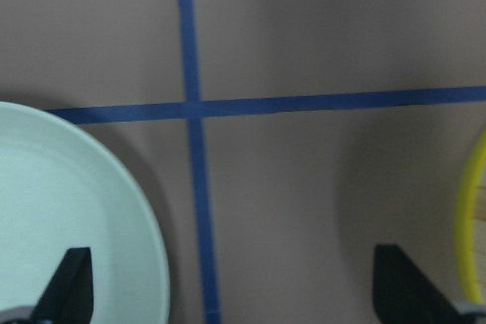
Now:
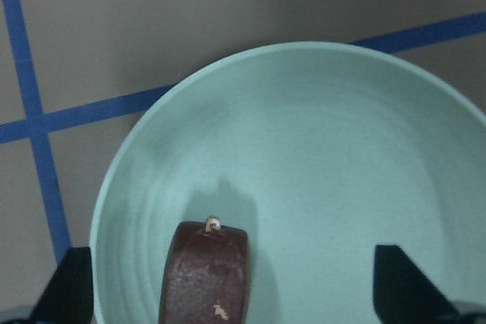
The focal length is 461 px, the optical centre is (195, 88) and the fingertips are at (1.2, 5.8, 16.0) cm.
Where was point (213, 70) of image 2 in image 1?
out of view
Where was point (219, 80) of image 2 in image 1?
out of view
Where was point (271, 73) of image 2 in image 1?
out of view
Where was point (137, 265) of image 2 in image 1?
out of view
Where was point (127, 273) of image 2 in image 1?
out of view
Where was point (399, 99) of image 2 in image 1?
[87, 161]
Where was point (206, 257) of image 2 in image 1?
out of view
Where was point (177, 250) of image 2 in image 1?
out of view
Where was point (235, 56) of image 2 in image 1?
out of view
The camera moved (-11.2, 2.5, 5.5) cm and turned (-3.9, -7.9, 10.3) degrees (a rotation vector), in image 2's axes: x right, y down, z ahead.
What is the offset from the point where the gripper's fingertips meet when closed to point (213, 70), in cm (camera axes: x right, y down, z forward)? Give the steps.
Same point in image 1: out of view, so can't triangulate
Estimated depth ≈ 20.8 cm
Right of the camera = (x − centre x) × depth ÷ focal length = (213 − 195) × 20.8 ÷ 461 = 0.8 cm
Down from the camera = (y − centre y) × depth ÷ focal length = (70 − 88) × 20.8 ÷ 461 = -0.8 cm
Offset = (right, down, depth) − fingertips = (0.8, -0.8, 20.8) − (1.2, 5.8, 16.0) = (-0.4, -6.6, 4.8) cm
Between the fingers? no
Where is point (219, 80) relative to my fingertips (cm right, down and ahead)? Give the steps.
Same point in image 1: out of view, so can't triangulate
Estimated depth ≈ 21.3 cm
Right of the camera = (x − centre x) × depth ÷ focal length = (219 − 195) × 21.3 ÷ 461 = 1.1 cm
Down from the camera = (y − centre y) × depth ÷ focal length = (80 − 88) × 21.3 ÷ 461 = -0.4 cm
Offset = (right, down, depth) − fingertips = (1.1, -0.4, 21.3) − (1.2, 5.8, 16.0) = (-0.1, -6.2, 5.3) cm
Between the fingers? no
